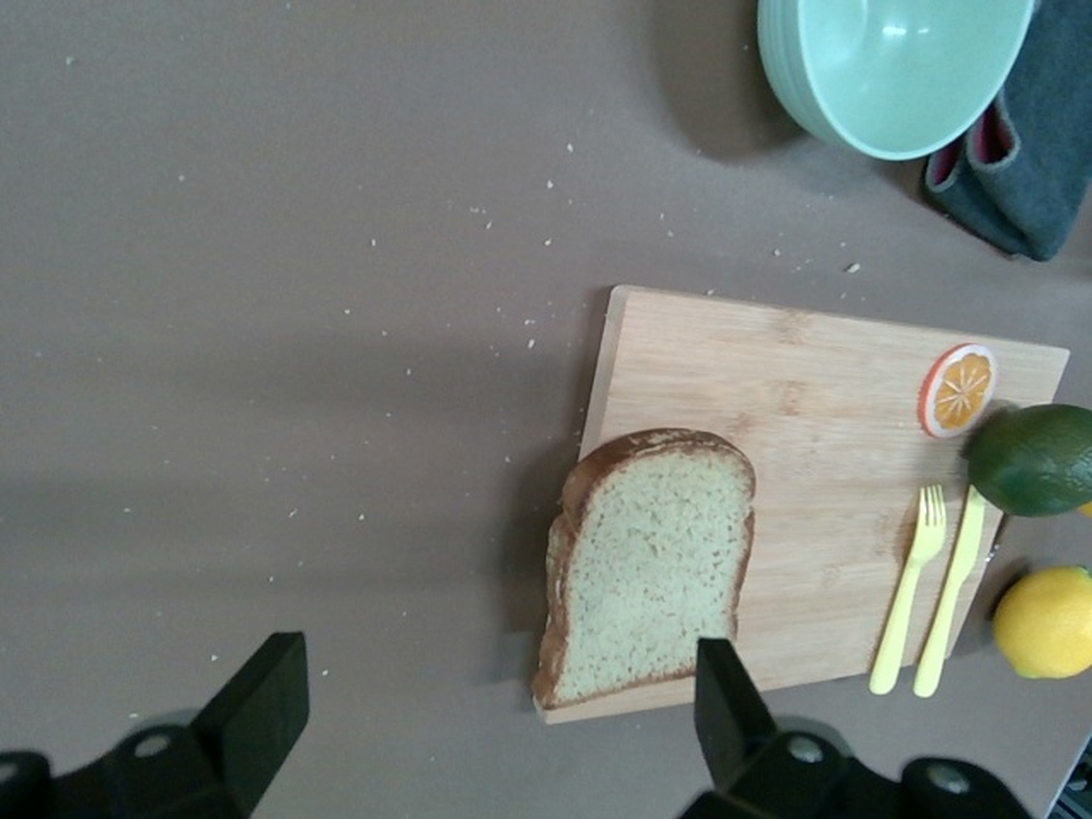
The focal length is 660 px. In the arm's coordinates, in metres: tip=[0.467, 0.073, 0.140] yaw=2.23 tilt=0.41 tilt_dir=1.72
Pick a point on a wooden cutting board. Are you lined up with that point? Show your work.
Wooden cutting board: pixel (809, 391)
Going straight down, the gripper lands at: (406, 455)
Error right in the picture ≈ 0.210 m
Error up in the picture ≈ 0.008 m
Picture right, in the arm's axes = (cos(yaw), sin(yaw)) = (cos(2.23), sin(2.23)) = (-0.612, 0.790)
Picture up, in the arm's axes = (-sin(yaw), cos(yaw)) = (-0.790, -0.612)
Move = error right × picture right + error up × picture up = 0.210 × (-0.612, 0.790) + 0.008 × (-0.790, -0.612) = (-0.135, 0.161) m
New position = tip + move = (0.467, 0.073) + (-0.135, 0.161) = (0.332, 0.234) m
Distance to move = √((-0.135)² + 0.161²) = 0.210 m
Lined up (within 0.02 m)? 0.210 ≥ 0.02, so no
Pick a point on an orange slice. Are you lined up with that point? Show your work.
Orange slice: pixel (958, 391)
Going straight down, the gripper lands at: (406, 455)
Error right in the picture ≈ 0.317 m
Error up in the picture ≈ -0.004 m
Picture right, in the arm's axes = (cos(yaw), sin(yaw)) = (cos(2.23), sin(2.23)) = (-0.612, 0.790)
Picture up, in the arm's axes = (-sin(yaw), cos(yaw)) = (-0.790, -0.612)
Move = error right × picture right + error up × picture up = 0.317 × (-0.612, 0.790) + (-0.004) × (-0.790, -0.612) = (-0.191, 0.253) m
New position = tip + move = (0.467, 0.073) + (-0.191, 0.253) = (0.276, 0.326) m
Distance to move = √((-0.191)² + 0.253²) = 0.317 m
Lined up (within 0.02 m)? 0.317 ≥ 0.02, so no
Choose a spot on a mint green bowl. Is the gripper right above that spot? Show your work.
Mint green bowl: pixel (884, 77)
Going straight down, the gripper lands at: (406, 455)
Error right in the picture ≈ 0.220 m
Error up in the picture ≈ 0.157 m
Picture right, in the arm's axes = (cos(yaw), sin(yaw)) = (cos(2.23), sin(2.23)) = (-0.612, 0.790)
Picture up, in the arm's axes = (-sin(yaw), cos(yaw)) = (-0.790, -0.612)
Move = error right × picture right + error up × picture up = 0.220 × (-0.612, 0.790) + 0.157 × (-0.790, -0.612) = (-0.259, 0.078) m
New position = tip + move = (0.467, 0.073) + (-0.259, 0.078) = (0.208, 0.151) m
Distance to move = √((-0.259)² + 0.078²) = 0.270 m
Lined up (within 0.02 m)? 0.270 ≥ 0.02, so no
